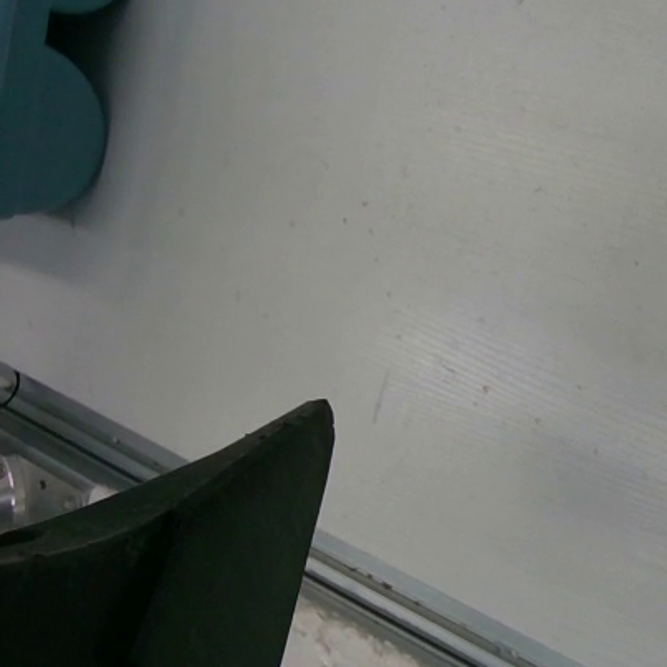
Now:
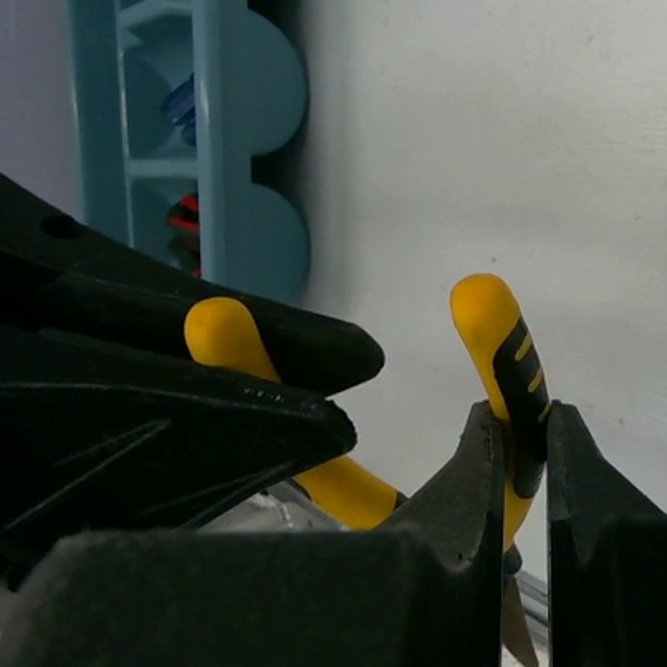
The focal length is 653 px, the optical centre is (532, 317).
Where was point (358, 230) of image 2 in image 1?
[184, 140]
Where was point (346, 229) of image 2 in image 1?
[166, 135]
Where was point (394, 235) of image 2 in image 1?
[236, 155]
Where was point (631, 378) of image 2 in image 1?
[503, 346]
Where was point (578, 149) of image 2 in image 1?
[486, 108]
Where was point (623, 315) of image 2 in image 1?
[506, 282]
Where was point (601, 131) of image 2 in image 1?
[515, 95]
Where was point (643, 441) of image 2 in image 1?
[505, 410]
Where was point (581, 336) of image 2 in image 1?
[455, 298]
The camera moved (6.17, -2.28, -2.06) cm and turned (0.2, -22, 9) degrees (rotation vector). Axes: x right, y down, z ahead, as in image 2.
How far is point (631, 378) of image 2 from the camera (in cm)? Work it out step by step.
Same point in image 1: (503, 346)
Lens distortion: small
Corrected for the turn = (503, 346) rotated by (-0.2, 22, -9) degrees = (767, 334)
Shift in x = 767 - 631 = 136 px
Pixels from centre = 767 - 532 = 235 px
Depth = (focal length × move right - pixels from centre × move ahead) / shift = (653 × 6.17 - 235 × (-2.06)) / 136 = (4029.01 - (-484.1)) / 136 = 4513.11 / 136 = 33.2 cm
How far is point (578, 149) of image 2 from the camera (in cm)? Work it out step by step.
Same point in image 1: (486, 108)
Lens distortion: small
Corrected for the turn = (486, 108) rotated by (-0.2, 22, -9) degrees = (708, 92)
Shift in x = 708 - 578 = 130 px
Pixels from centre = 708 - 532 = 176 px
Depth = (focal length × move right - pixels from centre × move ahead) / shift = (653 × 6.17 - 176 × (-2.06)) / 130 = (4029.01 - (-362.56)) / 130 = 4391.57 / 130 = 33.8 cm
